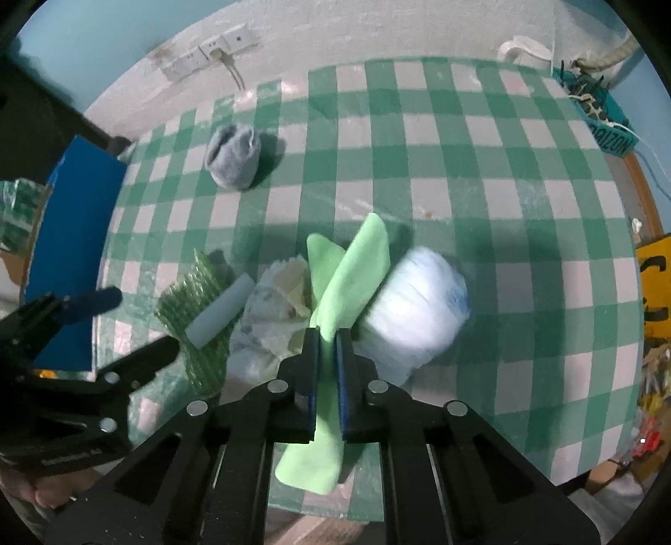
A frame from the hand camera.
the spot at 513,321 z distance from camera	142 millimetres
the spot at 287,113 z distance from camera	227 millimetres
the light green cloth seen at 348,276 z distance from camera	130 millimetres
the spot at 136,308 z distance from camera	223 millimetres
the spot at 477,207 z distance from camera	168 millimetres
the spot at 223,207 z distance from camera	228 millimetres
